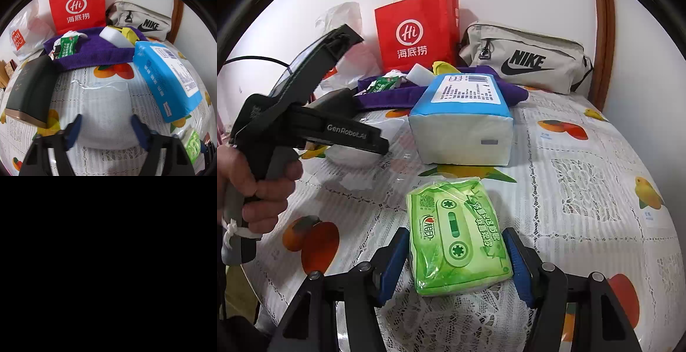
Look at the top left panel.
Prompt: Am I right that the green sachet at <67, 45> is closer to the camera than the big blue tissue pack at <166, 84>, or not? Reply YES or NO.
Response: NO

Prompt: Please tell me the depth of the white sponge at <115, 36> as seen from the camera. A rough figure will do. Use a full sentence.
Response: The white sponge at <115, 36> lies at roughly 13 centimeters from the camera.

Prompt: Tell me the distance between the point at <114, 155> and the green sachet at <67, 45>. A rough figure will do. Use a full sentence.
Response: Taking depth into account, the point at <114, 155> and the green sachet at <67, 45> are 27 centimeters apart.

